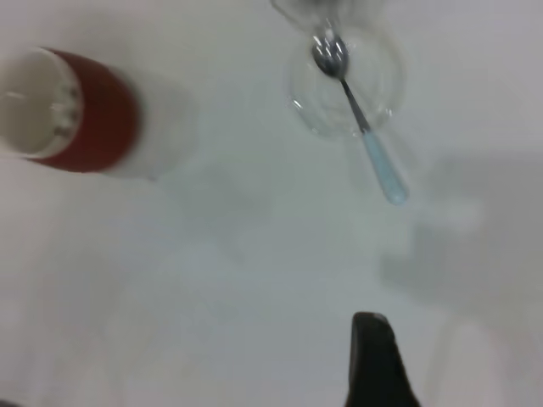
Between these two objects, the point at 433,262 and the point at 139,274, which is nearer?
the point at 433,262

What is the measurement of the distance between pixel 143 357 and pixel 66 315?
0.085 m

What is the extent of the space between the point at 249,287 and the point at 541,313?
228mm

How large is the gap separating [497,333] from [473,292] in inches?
1.43

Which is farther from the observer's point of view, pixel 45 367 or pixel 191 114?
pixel 45 367

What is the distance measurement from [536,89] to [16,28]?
1.453 ft

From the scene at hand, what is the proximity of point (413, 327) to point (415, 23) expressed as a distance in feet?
0.777

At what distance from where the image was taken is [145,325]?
469 mm

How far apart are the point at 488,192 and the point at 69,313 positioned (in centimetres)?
38.0

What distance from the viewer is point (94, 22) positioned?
0.458 m

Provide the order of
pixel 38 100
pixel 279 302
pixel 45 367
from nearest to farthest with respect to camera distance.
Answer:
pixel 38 100, pixel 279 302, pixel 45 367

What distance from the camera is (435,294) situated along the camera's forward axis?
408 mm

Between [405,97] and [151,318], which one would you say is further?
[151,318]

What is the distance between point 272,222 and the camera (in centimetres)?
43.6

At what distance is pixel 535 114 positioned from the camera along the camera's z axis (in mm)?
381

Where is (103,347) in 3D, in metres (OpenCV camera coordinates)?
(-0.152, 0.129, 0.480)

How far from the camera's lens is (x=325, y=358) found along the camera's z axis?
0.432 metres

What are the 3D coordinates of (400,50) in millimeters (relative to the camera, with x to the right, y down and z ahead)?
(103, -122, 400)

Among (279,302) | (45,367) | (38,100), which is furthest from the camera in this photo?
(45,367)

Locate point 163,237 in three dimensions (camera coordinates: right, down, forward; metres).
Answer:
(-0.093, 0.026, 0.460)

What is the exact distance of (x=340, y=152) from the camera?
1.371 feet

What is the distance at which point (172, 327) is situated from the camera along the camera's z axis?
46.3 cm

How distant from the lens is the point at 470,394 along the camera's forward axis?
406mm
